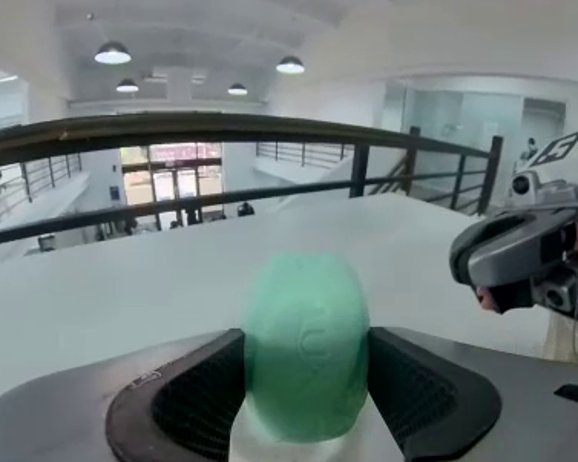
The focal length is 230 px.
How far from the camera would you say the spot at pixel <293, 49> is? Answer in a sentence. The spot at pixel <293, 49> lies at roughly 5.41 m from the camera.
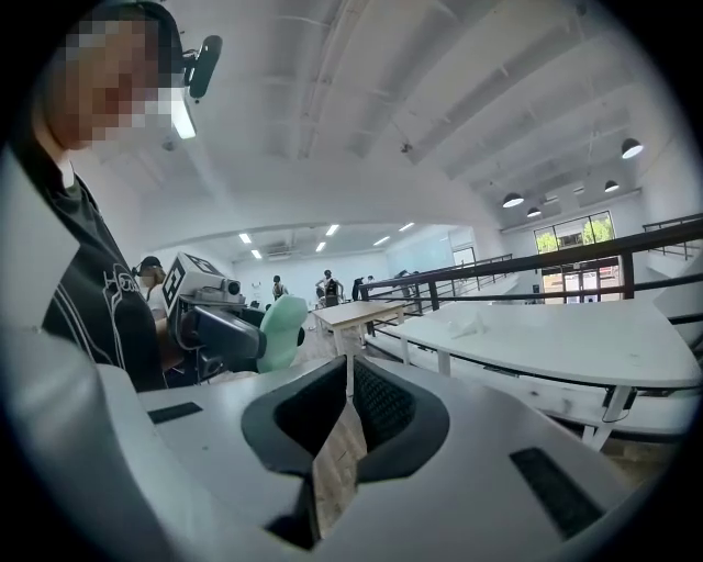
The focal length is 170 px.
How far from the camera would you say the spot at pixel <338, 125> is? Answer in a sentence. The spot at pixel <338, 125> lies at roughly 2.28 m from the camera.
